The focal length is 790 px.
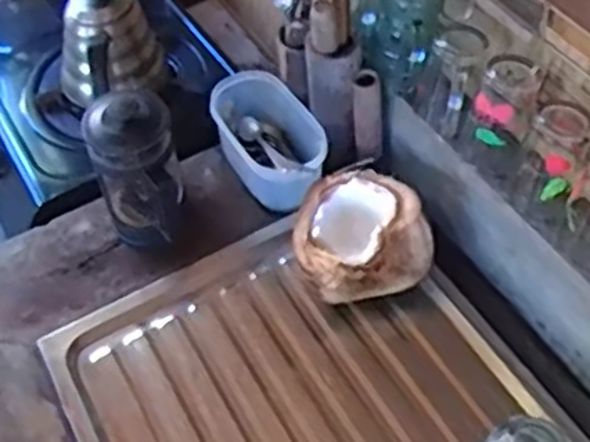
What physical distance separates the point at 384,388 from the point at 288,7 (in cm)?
42.2

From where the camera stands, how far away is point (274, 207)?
3.050 ft

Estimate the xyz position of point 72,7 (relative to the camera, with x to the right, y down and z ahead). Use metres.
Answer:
(-0.280, -0.269, 0.974)

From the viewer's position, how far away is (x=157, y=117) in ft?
2.628

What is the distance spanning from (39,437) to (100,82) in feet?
1.361

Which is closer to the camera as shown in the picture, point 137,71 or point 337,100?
point 337,100

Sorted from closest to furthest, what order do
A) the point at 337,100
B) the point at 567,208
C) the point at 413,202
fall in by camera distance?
the point at 567,208 → the point at 413,202 → the point at 337,100

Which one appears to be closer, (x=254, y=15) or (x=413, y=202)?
(x=413, y=202)

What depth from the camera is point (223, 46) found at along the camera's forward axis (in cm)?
117.6

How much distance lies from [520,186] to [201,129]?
0.452 meters

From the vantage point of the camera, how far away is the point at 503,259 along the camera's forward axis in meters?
0.824

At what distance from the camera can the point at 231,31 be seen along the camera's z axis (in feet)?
3.990

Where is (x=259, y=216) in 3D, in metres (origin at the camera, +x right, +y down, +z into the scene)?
(-0.041, -0.006, 0.929)

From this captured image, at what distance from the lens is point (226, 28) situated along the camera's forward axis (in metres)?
1.223

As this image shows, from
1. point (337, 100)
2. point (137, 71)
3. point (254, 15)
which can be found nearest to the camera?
point (337, 100)

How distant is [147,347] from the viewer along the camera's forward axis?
32.66 inches

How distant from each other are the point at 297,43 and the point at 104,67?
9.56 inches

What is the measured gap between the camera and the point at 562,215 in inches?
28.83

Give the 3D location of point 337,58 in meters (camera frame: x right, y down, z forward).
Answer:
(0.045, -0.171, 0.827)

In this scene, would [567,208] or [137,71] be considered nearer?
[567,208]

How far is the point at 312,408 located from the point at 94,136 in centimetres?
34.6

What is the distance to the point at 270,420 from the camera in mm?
783

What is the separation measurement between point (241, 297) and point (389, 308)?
15.9 cm
